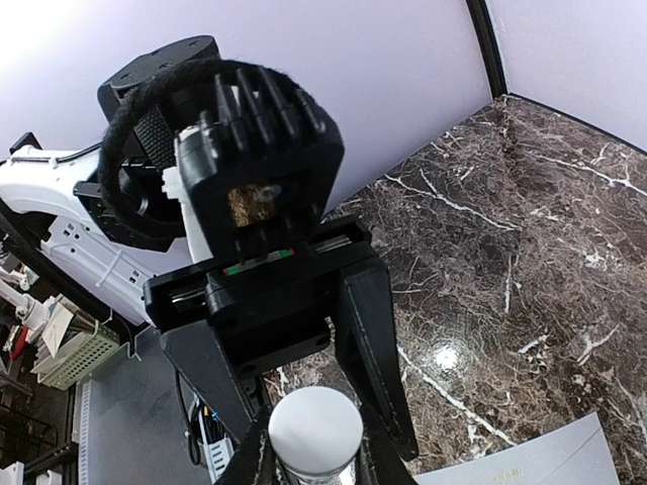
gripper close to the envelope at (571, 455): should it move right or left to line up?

right

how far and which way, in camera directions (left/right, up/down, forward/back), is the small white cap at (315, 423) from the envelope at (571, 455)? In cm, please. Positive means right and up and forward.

-25.3, 16.5, -15.4

